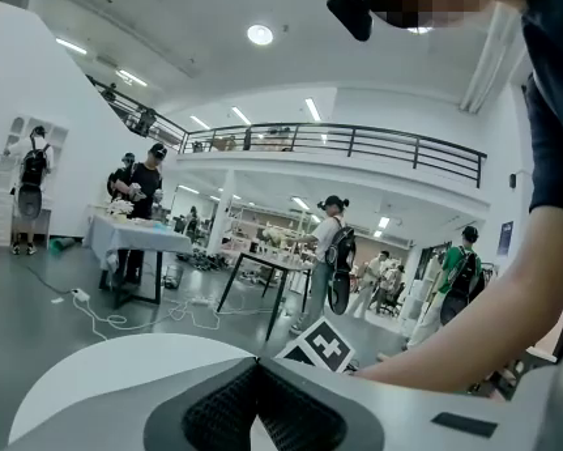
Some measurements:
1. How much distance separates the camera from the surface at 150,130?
Approx. 541 centimetres.
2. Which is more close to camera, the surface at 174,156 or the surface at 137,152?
The surface at 137,152.
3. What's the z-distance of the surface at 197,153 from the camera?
Approx. 577 centimetres.
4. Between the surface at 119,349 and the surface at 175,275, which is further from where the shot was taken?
The surface at 175,275.
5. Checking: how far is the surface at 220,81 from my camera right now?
Approx. 597 centimetres.
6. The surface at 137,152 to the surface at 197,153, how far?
Approx. 207 centimetres.
